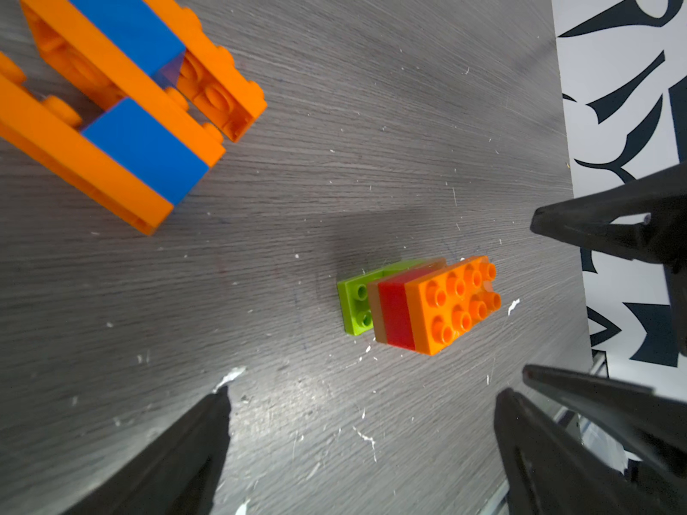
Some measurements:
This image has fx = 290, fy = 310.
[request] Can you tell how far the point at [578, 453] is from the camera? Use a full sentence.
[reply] Relative to the camera, the point at [578, 453] sits at a depth of 6.5 centimeters.
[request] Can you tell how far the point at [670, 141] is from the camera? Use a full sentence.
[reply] Relative to the camera, the point at [670, 141] sits at a depth of 45.0 centimeters.
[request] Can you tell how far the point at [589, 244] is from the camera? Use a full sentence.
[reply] Relative to the camera, the point at [589, 244] sits at a depth of 16.2 centimeters.
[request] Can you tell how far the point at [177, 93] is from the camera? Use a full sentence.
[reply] Relative to the camera, the point at [177, 93] sits at a depth of 11.0 centimeters.
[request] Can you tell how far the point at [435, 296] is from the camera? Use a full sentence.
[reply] Relative to the camera, the point at [435, 296] sits at a depth of 13.1 centimeters.
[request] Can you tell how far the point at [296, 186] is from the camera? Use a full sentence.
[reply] Relative to the camera, the point at [296, 186] sits at a depth of 17.0 centimeters.
